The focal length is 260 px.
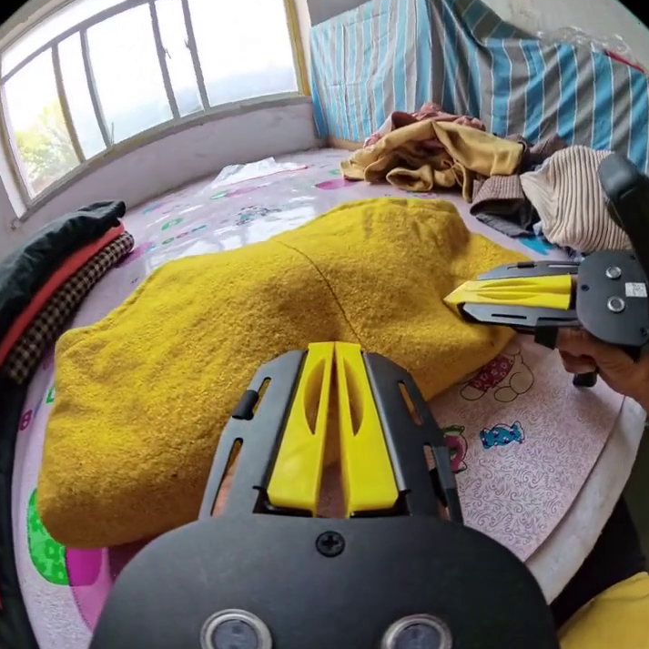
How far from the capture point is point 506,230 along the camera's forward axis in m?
0.464

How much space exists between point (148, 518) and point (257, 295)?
18.1cm

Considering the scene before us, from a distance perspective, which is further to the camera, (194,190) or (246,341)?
(194,190)

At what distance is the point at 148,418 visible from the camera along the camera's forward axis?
14.2cm

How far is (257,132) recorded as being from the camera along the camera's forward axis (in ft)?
5.260

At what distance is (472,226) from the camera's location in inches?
19.30

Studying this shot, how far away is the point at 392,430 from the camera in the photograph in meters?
0.077

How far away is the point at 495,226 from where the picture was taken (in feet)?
1.578

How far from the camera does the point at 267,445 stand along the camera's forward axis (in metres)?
0.072

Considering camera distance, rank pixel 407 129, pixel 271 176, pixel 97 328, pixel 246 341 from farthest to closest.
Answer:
pixel 271 176, pixel 407 129, pixel 97 328, pixel 246 341

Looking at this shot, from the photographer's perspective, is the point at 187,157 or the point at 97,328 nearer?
the point at 97,328

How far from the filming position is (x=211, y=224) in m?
0.676

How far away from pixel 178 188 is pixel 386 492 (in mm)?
2082

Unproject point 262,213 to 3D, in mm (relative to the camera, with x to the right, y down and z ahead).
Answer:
(-169, -308, 662)

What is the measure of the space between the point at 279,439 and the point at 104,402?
0.198 m

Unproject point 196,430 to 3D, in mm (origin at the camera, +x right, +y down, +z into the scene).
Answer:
(-76, 61, 131)

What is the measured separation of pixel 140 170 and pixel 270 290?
206.2 cm

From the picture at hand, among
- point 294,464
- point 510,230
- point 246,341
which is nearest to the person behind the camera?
point 294,464

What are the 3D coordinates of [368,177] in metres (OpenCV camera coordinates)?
(0.144, -0.496, 0.779)

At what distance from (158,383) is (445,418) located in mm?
233

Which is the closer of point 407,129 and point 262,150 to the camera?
point 407,129

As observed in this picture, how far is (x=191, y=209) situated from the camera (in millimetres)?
886

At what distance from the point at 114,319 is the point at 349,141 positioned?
178.8cm
